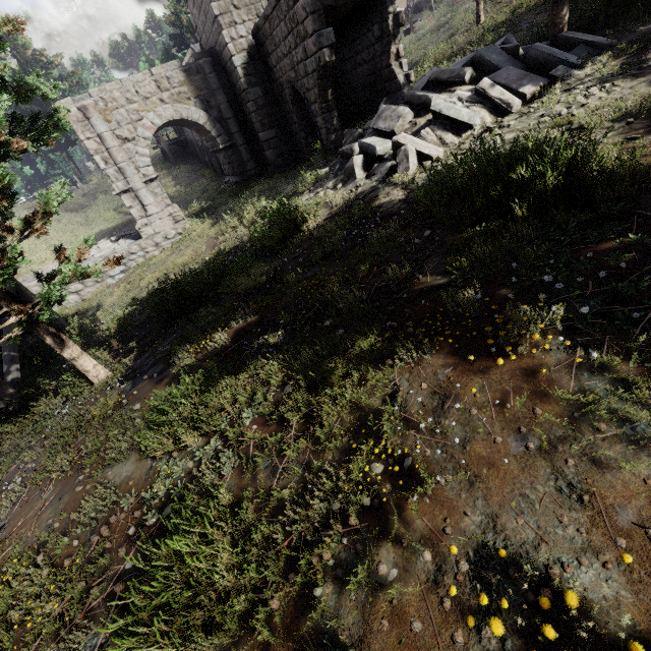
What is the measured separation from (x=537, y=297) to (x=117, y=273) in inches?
703

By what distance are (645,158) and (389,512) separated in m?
4.96

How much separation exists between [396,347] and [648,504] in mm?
2048

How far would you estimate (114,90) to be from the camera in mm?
14297

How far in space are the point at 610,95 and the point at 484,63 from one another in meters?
3.32

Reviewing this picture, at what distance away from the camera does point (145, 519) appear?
3506 millimetres

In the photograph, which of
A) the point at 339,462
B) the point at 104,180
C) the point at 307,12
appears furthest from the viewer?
the point at 104,180

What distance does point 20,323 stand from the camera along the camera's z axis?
5.56m

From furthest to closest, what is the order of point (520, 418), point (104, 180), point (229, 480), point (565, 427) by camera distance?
point (104, 180) > point (229, 480) > point (520, 418) > point (565, 427)

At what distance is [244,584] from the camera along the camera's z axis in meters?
2.35

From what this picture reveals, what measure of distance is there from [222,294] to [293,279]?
235 centimetres

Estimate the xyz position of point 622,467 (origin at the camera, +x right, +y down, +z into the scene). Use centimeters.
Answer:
(171, 82, 188)

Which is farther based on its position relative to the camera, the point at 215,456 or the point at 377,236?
the point at 377,236

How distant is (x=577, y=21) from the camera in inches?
331

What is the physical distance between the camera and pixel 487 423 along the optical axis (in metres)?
2.37

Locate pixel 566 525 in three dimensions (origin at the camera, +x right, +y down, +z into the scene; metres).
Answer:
(1.33, 1.11, 1.80)

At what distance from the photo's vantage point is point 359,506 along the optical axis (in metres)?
2.39

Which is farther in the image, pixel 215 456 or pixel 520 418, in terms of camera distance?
pixel 215 456

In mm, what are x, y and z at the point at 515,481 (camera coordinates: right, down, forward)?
(1191, 980, 2043)

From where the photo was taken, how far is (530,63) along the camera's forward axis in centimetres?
740

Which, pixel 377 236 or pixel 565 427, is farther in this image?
pixel 377 236

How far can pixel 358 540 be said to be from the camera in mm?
2262

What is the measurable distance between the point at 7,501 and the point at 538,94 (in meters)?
12.0
